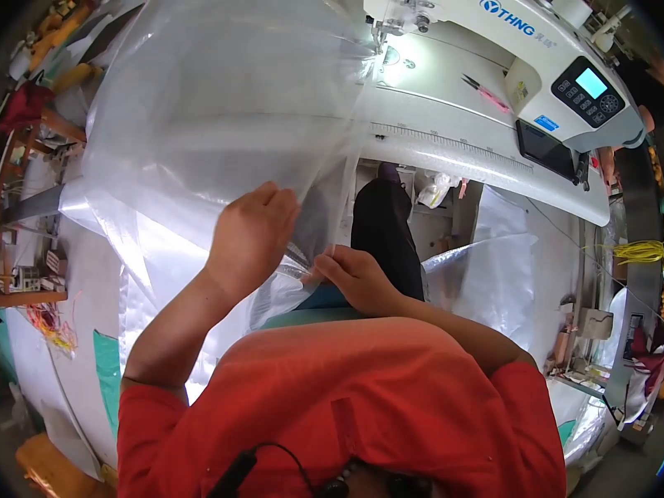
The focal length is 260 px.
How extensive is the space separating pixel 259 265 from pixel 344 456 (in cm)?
17.0

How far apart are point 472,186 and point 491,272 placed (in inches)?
16.88

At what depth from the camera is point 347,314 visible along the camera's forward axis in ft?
1.020

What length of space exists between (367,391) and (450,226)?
98.4cm

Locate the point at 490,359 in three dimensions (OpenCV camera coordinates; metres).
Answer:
(0.189, 0.129, 0.239)

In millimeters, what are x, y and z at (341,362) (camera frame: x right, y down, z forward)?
(8, 89, 188)

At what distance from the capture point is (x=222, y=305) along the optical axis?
0.216 metres

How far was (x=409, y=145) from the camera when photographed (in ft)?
1.048

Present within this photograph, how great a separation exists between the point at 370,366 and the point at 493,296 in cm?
69.7

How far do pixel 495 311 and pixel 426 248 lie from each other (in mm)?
417

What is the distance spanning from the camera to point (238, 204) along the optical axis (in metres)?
0.211

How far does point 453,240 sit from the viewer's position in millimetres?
972

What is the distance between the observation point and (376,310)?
28.3 centimetres

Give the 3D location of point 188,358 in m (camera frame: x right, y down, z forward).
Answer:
(-0.163, 0.123, 0.238)

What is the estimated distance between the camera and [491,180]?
1.116 ft

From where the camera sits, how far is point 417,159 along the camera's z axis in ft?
1.092

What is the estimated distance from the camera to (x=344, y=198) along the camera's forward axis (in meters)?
0.301
